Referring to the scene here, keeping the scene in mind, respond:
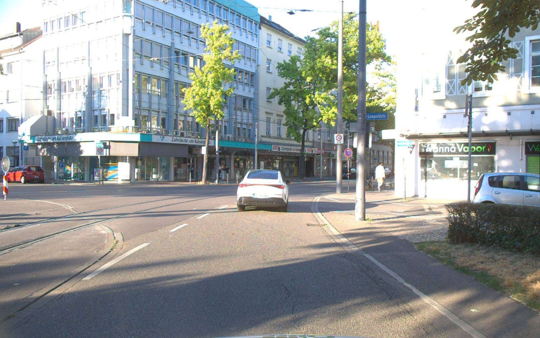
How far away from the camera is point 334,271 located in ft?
22.7

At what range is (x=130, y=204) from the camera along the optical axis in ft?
59.8

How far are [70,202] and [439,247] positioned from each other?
15230 mm

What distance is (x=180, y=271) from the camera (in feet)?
22.2

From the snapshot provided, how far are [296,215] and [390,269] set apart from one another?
837 cm

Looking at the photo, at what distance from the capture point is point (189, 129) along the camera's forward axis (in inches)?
1839

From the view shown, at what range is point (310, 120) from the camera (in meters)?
54.4

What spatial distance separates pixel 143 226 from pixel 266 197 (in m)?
4.89

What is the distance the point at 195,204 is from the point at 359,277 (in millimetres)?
12764

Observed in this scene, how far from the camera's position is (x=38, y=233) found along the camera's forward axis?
1031 cm

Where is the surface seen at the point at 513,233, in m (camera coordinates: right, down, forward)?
(4.38, 1.16, 8.31)

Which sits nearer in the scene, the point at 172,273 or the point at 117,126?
the point at 172,273

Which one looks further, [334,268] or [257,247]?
[257,247]

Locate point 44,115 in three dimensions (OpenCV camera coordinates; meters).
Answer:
(-22.85, -4.77, 45.10)

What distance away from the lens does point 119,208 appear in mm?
16699

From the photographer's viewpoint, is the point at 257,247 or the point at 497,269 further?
the point at 257,247

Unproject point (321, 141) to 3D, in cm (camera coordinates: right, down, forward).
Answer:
(651, -326, 6257)

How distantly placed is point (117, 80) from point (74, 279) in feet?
120

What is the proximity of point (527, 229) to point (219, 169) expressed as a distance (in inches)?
1591

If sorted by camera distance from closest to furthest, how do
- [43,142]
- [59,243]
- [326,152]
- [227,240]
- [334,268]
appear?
1. [334,268]
2. [59,243]
3. [227,240]
4. [43,142]
5. [326,152]

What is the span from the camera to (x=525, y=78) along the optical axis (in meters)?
22.7

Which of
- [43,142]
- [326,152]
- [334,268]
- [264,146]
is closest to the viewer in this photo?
[334,268]

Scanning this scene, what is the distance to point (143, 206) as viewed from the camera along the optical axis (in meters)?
17.6
